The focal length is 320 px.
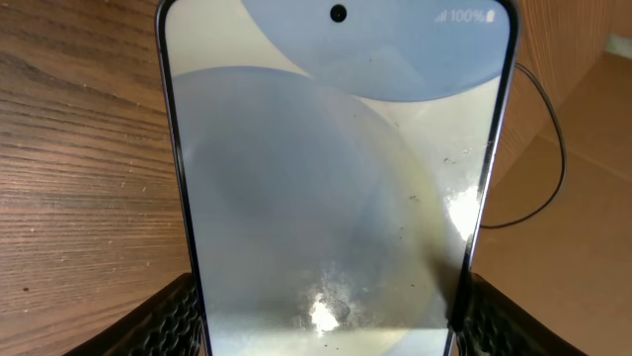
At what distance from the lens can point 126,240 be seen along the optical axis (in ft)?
0.687

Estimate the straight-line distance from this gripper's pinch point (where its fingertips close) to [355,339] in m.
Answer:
0.019

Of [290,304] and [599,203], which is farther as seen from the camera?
[599,203]

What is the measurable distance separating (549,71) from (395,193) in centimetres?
62.3

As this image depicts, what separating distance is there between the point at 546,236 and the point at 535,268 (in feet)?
0.257

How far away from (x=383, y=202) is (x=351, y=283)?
0.026 m

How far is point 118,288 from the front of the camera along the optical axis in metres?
0.229

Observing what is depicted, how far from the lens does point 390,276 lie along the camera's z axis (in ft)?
0.289

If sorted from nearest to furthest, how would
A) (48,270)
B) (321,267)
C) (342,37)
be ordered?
1. (342,37)
2. (321,267)
3. (48,270)

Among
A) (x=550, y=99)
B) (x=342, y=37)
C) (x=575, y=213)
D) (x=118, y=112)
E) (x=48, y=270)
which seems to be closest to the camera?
(x=342, y=37)

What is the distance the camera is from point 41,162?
153 mm

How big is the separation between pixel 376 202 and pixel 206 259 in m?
0.048

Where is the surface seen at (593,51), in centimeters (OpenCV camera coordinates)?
(55.7, -25.4, 63.8)

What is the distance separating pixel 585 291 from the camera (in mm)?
683

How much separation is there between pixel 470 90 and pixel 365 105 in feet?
0.075

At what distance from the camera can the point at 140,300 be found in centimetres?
24.9

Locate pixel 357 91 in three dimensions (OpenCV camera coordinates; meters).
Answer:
(0.009, -0.019, 0.071)

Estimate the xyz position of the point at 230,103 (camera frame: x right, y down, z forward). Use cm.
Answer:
(-2.0, -1.7, 7.3)

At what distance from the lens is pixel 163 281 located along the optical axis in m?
0.254

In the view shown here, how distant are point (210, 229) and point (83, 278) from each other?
0.180 meters

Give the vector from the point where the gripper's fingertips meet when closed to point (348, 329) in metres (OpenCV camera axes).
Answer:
(0.010, 0.012, 0.001)

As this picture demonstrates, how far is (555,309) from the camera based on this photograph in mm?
713

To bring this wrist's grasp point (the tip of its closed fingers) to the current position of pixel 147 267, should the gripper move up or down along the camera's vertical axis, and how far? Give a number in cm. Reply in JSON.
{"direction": "down", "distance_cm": 3.2}

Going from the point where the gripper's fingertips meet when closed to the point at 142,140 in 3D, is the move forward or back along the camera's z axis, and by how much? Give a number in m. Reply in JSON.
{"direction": "forward", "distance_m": 0.082}

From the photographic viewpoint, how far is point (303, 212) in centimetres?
8.3

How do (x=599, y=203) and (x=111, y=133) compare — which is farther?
(x=599, y=203)

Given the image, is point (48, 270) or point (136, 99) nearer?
point (136, 99)
